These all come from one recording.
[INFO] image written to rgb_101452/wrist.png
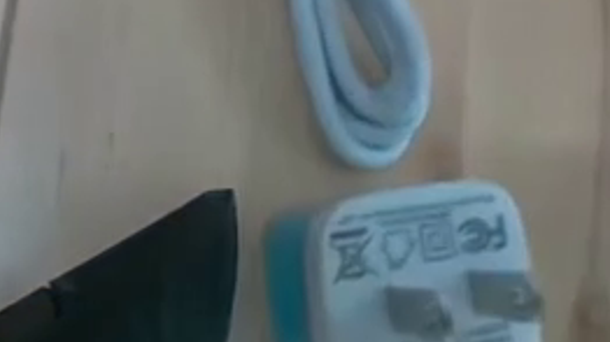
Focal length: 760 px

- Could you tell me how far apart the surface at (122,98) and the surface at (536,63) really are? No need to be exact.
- 0.08 m
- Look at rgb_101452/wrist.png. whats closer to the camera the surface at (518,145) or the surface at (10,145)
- The surface at (10,145)
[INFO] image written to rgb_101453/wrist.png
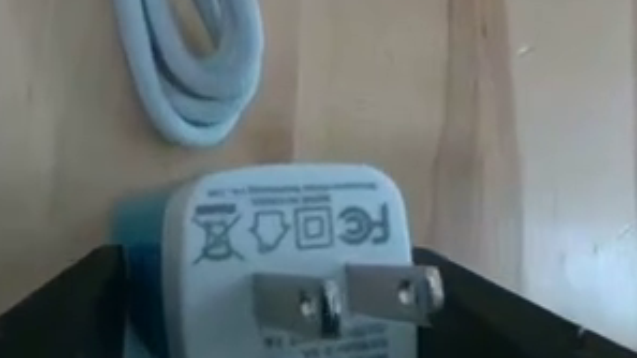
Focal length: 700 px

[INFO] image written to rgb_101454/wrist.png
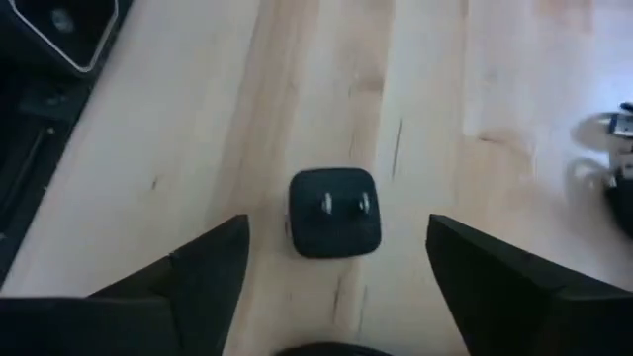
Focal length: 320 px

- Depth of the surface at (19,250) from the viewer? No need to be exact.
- 0.13 m
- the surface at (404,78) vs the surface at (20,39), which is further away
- The surface at (404,78)
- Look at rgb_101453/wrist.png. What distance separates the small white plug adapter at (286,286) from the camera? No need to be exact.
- 0.08 m
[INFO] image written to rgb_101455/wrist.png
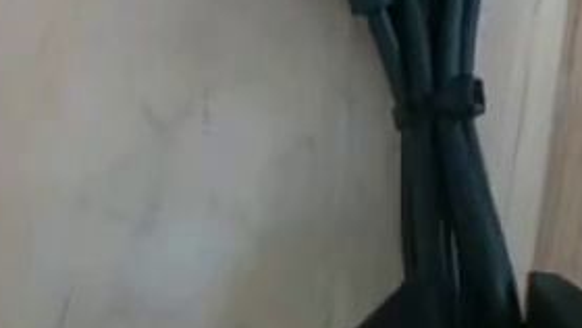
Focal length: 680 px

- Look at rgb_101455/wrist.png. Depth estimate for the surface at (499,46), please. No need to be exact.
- 0.13 m
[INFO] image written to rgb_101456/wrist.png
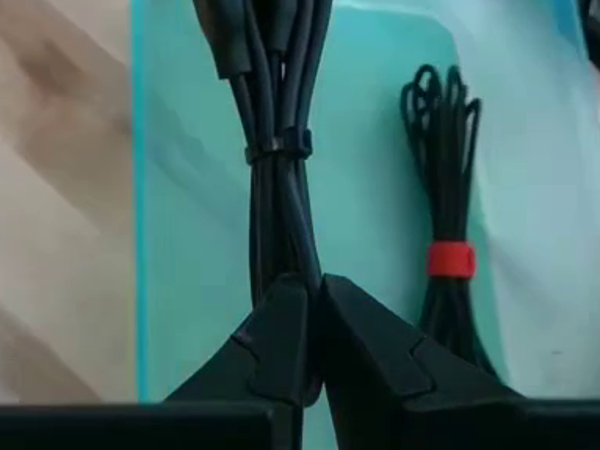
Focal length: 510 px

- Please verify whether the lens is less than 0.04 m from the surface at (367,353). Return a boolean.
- False
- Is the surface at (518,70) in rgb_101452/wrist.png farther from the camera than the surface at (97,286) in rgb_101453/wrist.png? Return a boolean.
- True
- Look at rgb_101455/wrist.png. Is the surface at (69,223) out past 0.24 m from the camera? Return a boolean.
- False
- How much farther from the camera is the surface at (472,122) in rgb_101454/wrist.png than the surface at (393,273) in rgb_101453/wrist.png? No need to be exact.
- 0.09 m
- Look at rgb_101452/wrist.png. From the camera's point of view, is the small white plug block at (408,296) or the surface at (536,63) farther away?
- The surface at (536,63)
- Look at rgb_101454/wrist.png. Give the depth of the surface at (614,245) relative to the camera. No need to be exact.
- 0.17 m
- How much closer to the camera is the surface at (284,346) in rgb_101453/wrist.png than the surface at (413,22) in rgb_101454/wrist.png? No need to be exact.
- 0.10 m
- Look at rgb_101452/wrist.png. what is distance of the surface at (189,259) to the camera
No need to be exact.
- 0.09 m
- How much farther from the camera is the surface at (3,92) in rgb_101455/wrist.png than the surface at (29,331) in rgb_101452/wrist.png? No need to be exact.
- 0.06 m
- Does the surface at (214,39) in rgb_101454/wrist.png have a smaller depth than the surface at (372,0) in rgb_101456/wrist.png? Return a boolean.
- True
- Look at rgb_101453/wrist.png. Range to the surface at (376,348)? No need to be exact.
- 0.09 m
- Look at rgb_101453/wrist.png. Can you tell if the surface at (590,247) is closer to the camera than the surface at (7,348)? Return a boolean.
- False
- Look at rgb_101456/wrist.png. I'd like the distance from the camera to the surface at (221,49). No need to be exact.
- 0.10 m
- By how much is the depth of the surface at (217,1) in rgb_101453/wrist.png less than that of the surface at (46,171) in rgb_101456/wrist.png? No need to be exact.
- 0.08 m
